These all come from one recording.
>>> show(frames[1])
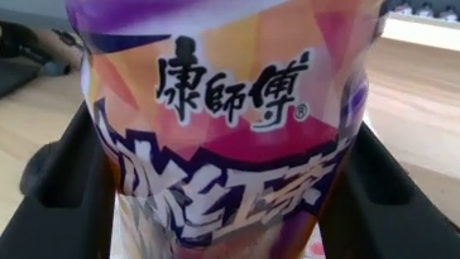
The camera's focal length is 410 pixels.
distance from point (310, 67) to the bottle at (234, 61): 0.013m
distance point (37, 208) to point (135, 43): 0.039m
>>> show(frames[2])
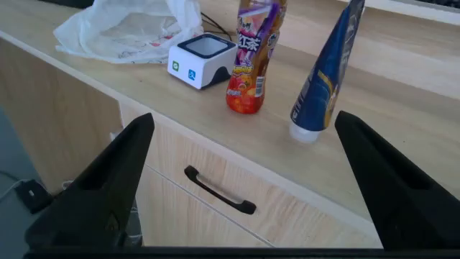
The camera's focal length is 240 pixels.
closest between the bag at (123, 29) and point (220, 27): the bag at (123, 29)
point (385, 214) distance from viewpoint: 0.084m
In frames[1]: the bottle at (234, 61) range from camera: 0.064m
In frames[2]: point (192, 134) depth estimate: 0.360m
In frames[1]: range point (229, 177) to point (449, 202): 0.487m
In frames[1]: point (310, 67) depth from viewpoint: 0.068m
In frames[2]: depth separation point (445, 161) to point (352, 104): 0.104m
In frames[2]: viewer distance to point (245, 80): 0.365m
